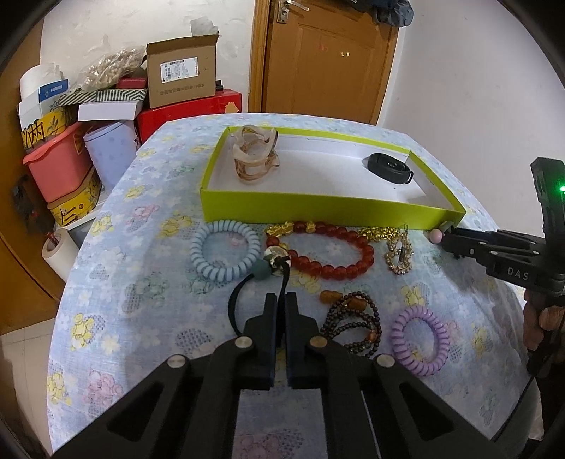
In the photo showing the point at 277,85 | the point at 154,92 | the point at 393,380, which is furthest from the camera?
the point at 277,85

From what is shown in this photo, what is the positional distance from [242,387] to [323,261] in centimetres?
11.2

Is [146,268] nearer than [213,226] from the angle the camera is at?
Yes

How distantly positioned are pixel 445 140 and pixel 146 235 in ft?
4.635

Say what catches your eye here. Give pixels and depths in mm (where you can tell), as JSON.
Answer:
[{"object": "black hair tie", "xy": [231, 303]}, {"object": "smooth black wristband", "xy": [388, 168], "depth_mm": 245}, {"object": "tabletop", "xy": [117, 268], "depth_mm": 135}, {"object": "sparkly gold clip", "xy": [399, 252], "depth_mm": 170}, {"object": "glossy red bead bracelet", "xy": [325, 254]}, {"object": "purple coil hair tie", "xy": [420, 343]}]

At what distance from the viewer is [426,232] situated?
195 mm

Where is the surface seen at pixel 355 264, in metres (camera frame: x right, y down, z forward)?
(0.058, 0.017, 0.158)

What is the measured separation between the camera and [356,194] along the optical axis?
0.724 feet

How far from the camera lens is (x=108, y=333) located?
0.101 meters

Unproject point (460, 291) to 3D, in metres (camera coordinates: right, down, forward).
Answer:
(0.169, 0.046, 0.147)

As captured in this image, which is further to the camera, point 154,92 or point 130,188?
point 154,92

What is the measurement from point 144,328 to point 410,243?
0.746 ft

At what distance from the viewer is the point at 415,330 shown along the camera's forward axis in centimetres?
12.3

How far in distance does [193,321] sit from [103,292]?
0.079m

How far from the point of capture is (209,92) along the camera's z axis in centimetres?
61.4

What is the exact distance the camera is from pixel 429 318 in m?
0.125

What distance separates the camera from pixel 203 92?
0.604m

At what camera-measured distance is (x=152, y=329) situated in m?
0.111
